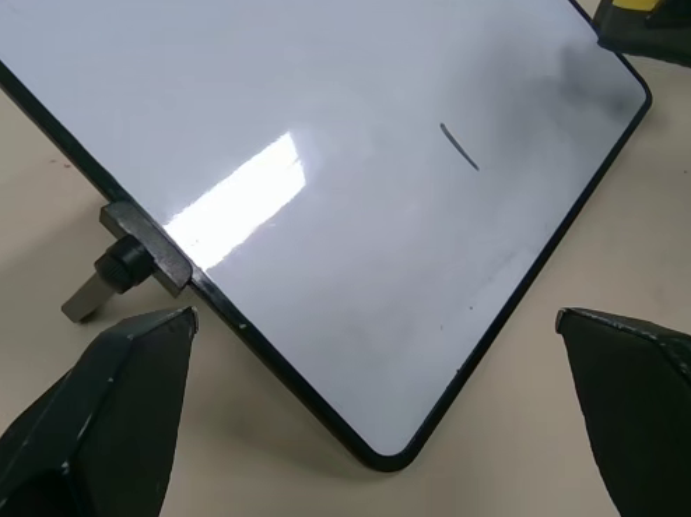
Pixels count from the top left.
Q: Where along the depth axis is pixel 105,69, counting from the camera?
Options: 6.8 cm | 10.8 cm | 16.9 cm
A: 16.9 cm
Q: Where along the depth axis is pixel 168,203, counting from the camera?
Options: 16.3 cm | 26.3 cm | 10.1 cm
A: 16.3 cm
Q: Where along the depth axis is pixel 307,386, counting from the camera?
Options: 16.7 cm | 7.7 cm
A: 16.7 cm
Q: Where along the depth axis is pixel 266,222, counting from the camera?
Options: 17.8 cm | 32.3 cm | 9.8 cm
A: 17.8 cm
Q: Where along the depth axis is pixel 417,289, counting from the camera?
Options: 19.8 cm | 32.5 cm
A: 19.8 cm
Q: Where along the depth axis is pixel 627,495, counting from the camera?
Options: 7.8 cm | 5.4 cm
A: 7.8 cm
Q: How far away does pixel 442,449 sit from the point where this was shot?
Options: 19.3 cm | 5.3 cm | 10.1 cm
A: 19.3 cm
